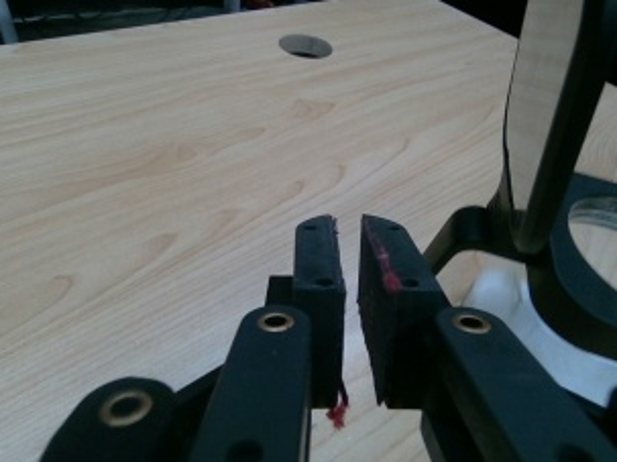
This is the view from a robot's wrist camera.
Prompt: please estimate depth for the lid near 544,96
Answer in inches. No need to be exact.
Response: About 4 inches.

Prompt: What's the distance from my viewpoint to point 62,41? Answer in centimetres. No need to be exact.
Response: About 34 centimetres.

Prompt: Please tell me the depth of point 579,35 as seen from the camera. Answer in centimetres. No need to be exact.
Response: About 9 centimetres.

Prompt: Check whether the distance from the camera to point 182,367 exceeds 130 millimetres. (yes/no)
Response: Yes.

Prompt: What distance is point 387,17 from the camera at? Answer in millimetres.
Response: About 480 millimetres.

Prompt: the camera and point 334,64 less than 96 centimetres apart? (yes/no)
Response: Yes.

